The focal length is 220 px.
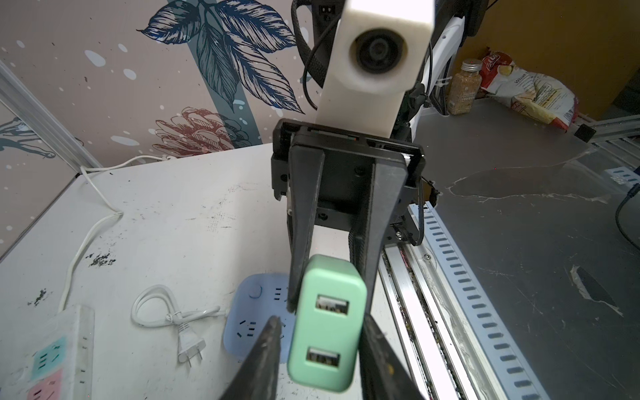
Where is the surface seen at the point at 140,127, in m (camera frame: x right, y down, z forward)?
(-0.479, -0.169, 0.603)

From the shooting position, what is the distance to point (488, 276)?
321 mm

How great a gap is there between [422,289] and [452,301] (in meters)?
0.038

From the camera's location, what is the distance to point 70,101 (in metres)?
0.542

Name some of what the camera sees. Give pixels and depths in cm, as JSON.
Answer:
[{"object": "mint-green plastic USB charger plug", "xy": [325, 332], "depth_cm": 8.4}]

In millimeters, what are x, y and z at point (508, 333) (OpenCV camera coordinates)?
(233, 158, 275)

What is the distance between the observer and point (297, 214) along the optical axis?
115mm

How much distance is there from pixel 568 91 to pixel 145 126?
104.2 cm

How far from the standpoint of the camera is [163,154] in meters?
0.669

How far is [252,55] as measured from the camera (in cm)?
51.2

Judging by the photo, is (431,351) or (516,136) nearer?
(431,351)

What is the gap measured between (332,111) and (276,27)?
0.453 metres

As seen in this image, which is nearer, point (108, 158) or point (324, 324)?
point (324, 324)

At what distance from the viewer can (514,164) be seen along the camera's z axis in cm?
45.7

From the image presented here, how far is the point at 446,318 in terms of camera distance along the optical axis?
0.291 meters

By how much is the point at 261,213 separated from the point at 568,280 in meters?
0.482

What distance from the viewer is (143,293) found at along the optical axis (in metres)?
0.356

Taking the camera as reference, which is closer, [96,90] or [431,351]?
[431,351]
